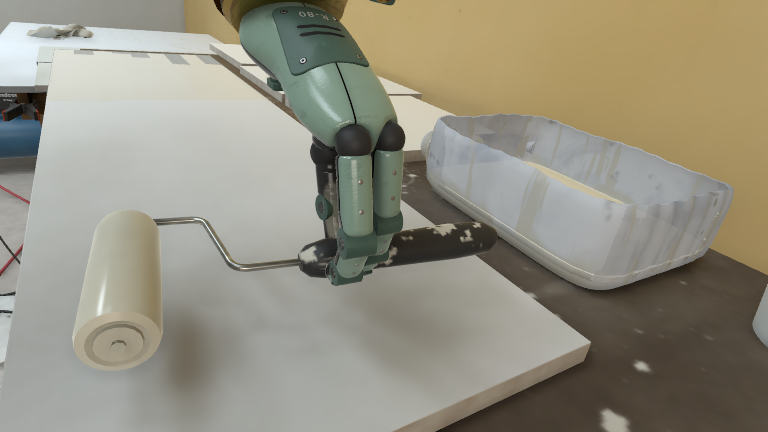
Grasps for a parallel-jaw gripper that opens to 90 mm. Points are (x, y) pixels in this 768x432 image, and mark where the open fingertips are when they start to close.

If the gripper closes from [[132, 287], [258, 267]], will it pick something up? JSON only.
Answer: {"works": false, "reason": "finger_hits_object"}

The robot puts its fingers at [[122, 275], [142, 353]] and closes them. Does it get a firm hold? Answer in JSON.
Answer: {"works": false, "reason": "too_narrow"}

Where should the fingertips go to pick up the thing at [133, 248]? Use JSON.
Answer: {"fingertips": [[64, 319], [191, 301]]}

